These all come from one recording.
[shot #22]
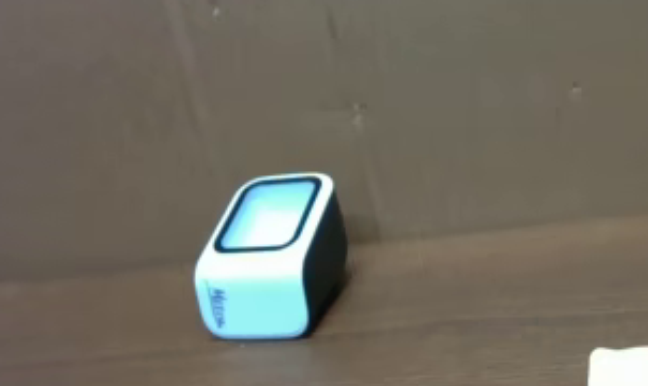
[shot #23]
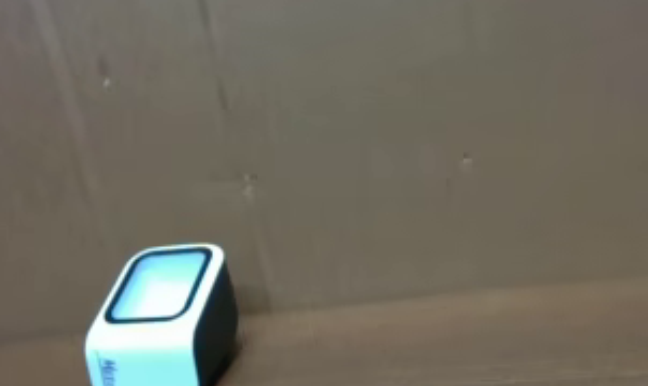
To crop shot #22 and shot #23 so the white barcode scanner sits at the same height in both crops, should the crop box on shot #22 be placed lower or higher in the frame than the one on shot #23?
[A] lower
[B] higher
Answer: B
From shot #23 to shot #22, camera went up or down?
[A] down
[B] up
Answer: A
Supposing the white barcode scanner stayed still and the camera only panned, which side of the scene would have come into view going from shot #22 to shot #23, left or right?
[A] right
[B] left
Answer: A
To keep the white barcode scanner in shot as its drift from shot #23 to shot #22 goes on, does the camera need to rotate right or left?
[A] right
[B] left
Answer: A
